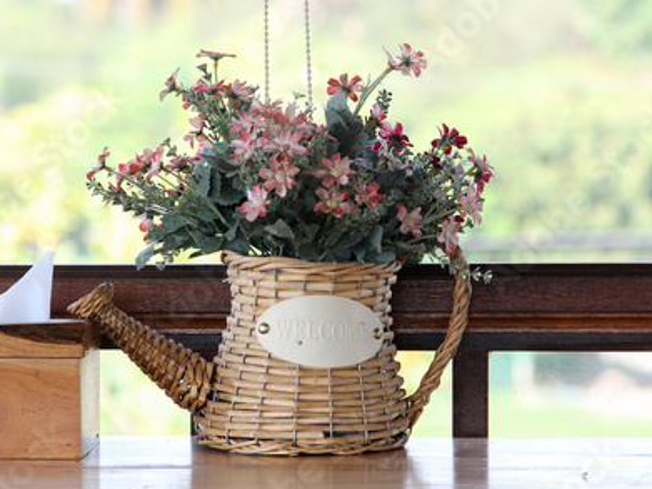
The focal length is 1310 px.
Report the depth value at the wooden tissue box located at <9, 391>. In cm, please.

93.8

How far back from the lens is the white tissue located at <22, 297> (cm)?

96.9

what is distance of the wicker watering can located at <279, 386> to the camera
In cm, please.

93.7

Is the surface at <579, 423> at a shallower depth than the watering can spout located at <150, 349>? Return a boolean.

False

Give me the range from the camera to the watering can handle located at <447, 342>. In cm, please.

98.7

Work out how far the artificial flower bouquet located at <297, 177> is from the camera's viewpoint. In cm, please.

91.6

